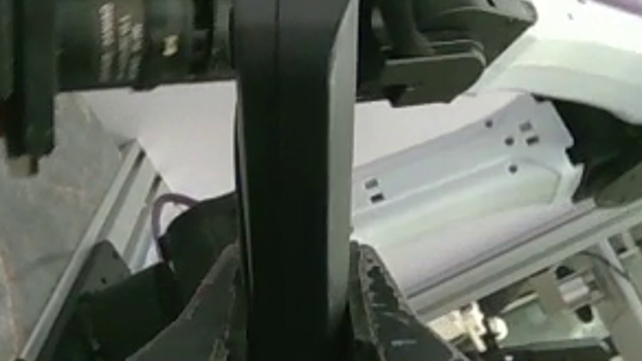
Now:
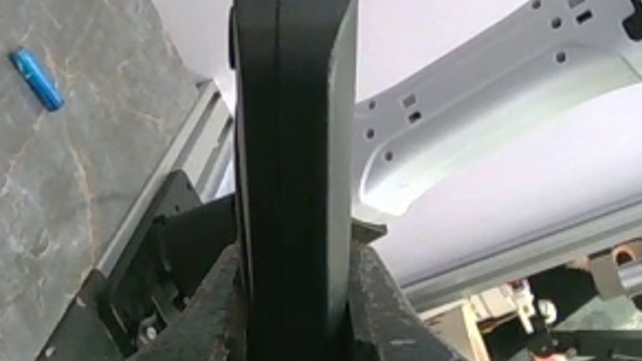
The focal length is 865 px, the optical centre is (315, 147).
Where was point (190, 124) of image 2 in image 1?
[114, 190]
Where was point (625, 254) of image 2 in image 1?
[564, 268]
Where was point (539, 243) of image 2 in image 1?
[484, 266]
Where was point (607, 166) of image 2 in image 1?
hidden
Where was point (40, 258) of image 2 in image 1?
out of view
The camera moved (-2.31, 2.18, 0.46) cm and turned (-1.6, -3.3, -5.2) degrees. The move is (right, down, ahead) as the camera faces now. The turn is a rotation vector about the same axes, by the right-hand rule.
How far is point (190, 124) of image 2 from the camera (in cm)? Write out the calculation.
In image 1: (114, 190)
Lens distortion: small
Without the rotation = (114, 190) rotated by (1.6, 3.3, 5.2) degrees = (164, 150)
Shift in x = 164 - 190 = -26 px
Pixels from centre = 164 - 315 = -151 px
Depth = (focal length · move right - pixels from centre · move ahead) / shift = (865 · (-2.31) - (-151) · 0.46) / (-26) = (-1998.15 - (-69.46)) / (-26) = -1928.69 / (-26) = 74.2 cm
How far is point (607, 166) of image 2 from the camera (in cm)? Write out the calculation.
In image 1: hidden, so can't triangulate
Depth by eye ≈ 87.9 cm
